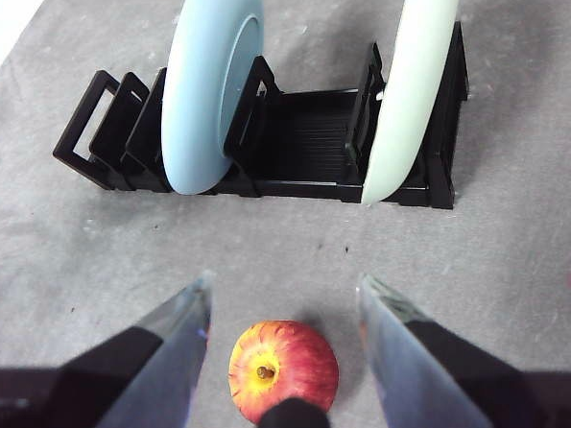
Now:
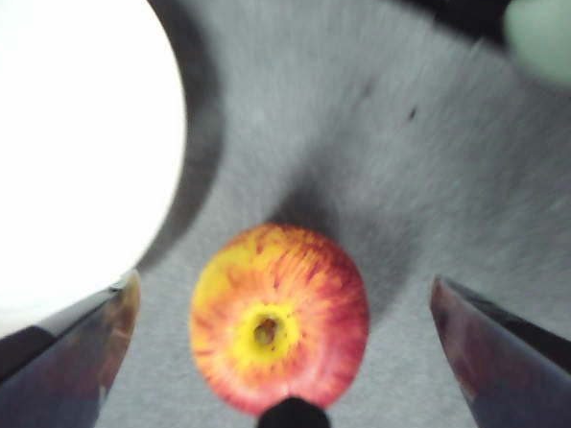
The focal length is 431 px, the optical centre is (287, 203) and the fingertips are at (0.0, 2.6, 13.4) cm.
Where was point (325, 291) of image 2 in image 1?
[285, 336]
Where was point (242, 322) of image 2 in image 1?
[251, 369]
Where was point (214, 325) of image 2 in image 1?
[237, 374]
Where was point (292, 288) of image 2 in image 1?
[269, 340]
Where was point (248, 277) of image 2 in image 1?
[247, 342]
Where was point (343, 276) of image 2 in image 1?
[295, 328]
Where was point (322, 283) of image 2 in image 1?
[283, 333]
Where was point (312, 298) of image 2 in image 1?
[279, 342]
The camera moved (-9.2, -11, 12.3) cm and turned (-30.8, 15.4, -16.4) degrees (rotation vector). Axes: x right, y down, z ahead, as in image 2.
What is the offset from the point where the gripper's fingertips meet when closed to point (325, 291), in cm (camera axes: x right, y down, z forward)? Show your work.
In image 1: (285, 336)
Lens distortion: small
With the camera's turn undone = (285, 336) rotated by (30.8, -15.4, 16.4) degrees = (161, 77)
Parallax in y = 77 - 291 = -214 px
Pixels from centre = 77 - 203 = -126 px
Depth = (focal length · move down - pixels from centre · move ahead) / parallax = (431 · (-11) - (-126) · 12.3) / (-214) = (-4741 - (-1549.8)) / (-214) = -3191.2 / (-214) = 14.9 cm
Right of the camera = (x - centre x) · depth / focal length = (325 - 287) · 14.9 / 431 = 1.3 cm
Down from the camera = (y - centre y) · depth / focal length = (291 - 203) · 14.9 / 431 = 3.0 cm
Offset = (right, down, depth) - fingertips = (1.3, 3.0, 14.9) - (0.0, 2.6, 13.4) = (1.3, 0.4, 1.5) cm
Between the fingers? maybe
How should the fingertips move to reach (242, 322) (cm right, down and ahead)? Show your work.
In image 1: (251, 369)
Lens distortion: small
With the camera's turn undone = (251, 369) rotated by (30.8, -15.4, 16.4) degrees = (119, 99)
Parallax in y = 99 - 322 = -223 px
Pixels from centre = 99 - 203 = -104 px
Depth = (focal length · move down - pixels from centre · move ahead) / parallax = (431 · (-11) - (-104) · 12.3) / (-223) = (-4741 - (-1279.2)) / (-223) = -3461.8 / (-223) = 15.5 cm
Right of the camera = (x - centre x) · depth / focal length = (242 - 287) · 15.5 / 431 = -1.6 cm
Down from the camera = (y - centre y) · depth / focal length = (322 - 203) · 15.5 / 431 = 4.3 cm
Offset = (right, down, depth) - fingertips = (-1.6, 4.3, 15.5) - (0.0, 2.6, 13.4) = (-1.6, 1.7, 2.1) cm
Between the fingers? no
